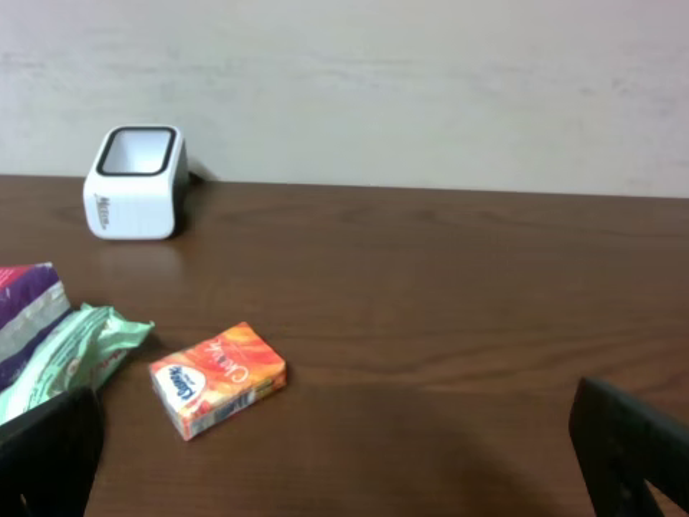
Q1. Does the orange box measure wider than 16 cm across? Yes or no? Write "n/a" for anything that's not in the picture.
A1. No

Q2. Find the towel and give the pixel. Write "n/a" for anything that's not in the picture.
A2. n/a

